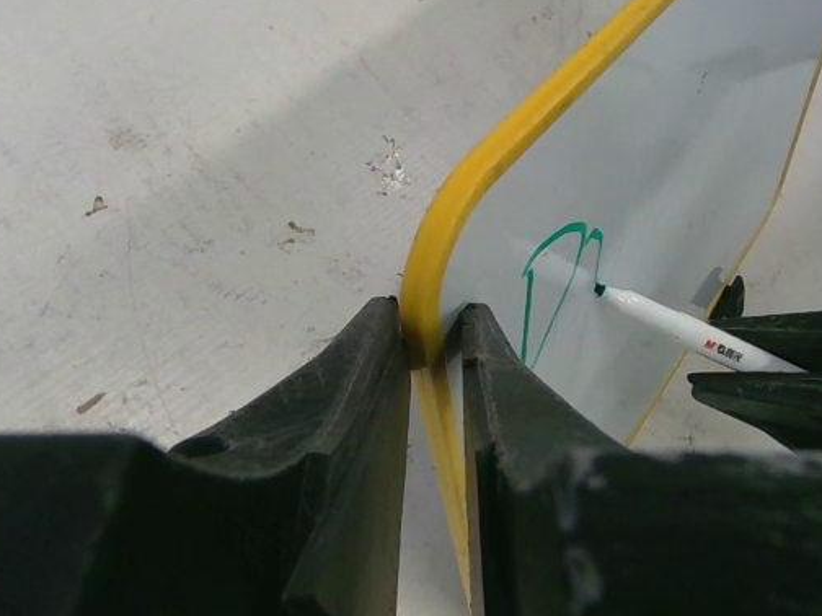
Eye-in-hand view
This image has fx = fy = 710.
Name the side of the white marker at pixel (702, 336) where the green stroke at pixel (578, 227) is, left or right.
left
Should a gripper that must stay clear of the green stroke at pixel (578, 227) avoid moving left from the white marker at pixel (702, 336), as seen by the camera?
yes
